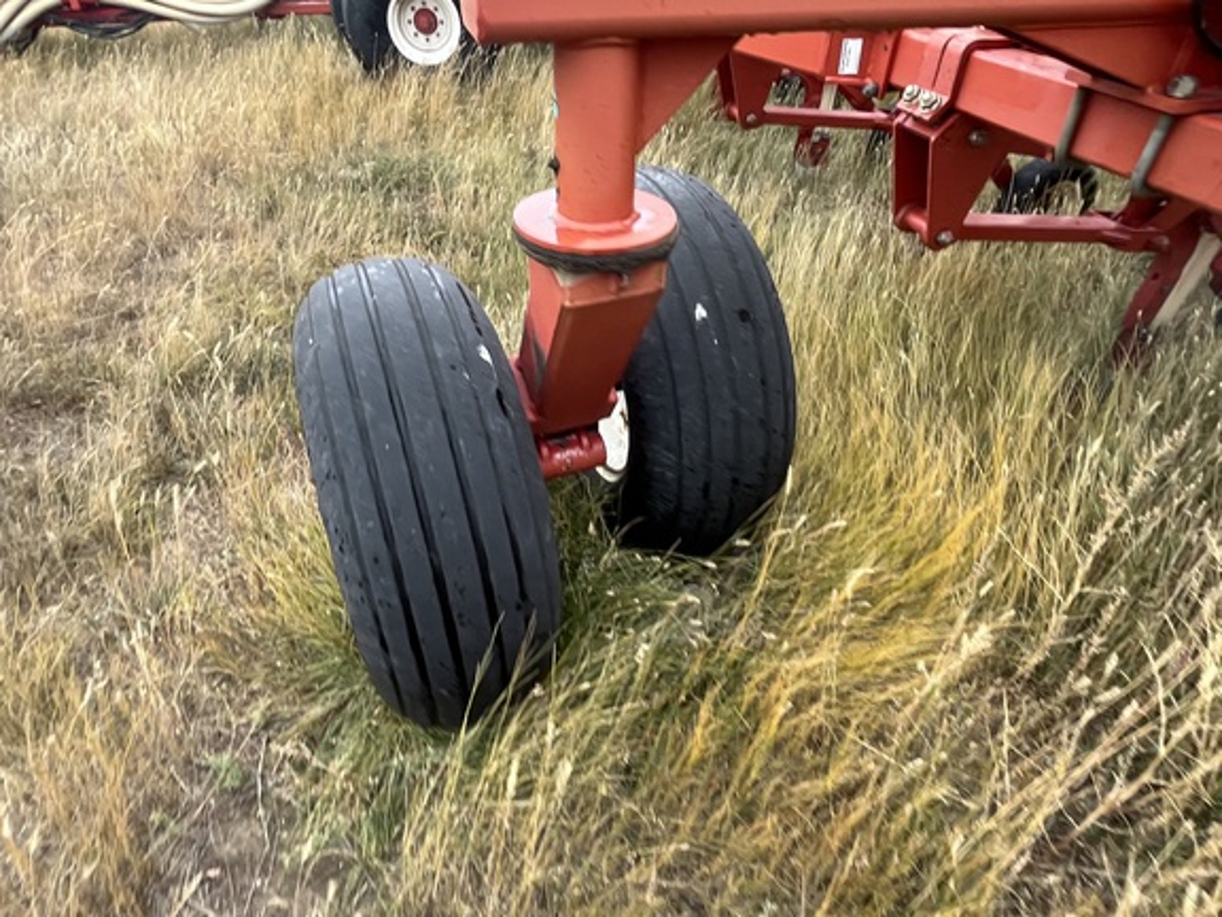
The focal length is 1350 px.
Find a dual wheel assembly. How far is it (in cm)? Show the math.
Position in the image: (480, 455)
Opposite edges: (336, 565), (777, 302)
Size in pixels = √((777 − 336)² + (565 − 302)²) = 513 px
Actual size ≈ 76.0 cm
Distance = focal length × actual size / size in pixels = 1350 × 76.0 / 513 = 200.0 cm
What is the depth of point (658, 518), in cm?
242.8
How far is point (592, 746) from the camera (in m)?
2.125
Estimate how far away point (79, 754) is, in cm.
209.1
